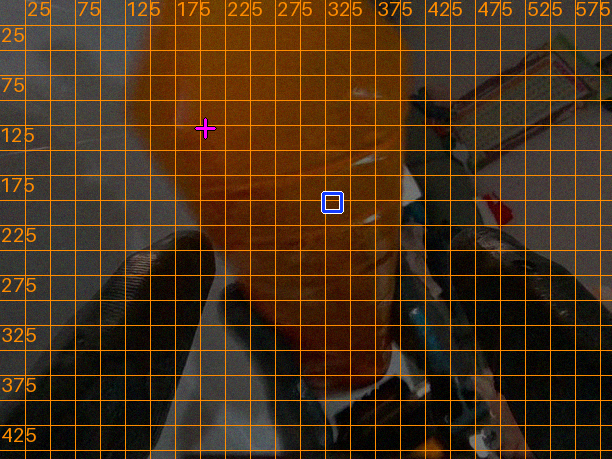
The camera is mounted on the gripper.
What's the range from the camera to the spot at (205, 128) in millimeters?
72 millimeters

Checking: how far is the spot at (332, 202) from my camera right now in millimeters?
82 millimeters

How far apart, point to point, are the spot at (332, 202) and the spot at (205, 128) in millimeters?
30 millimeters

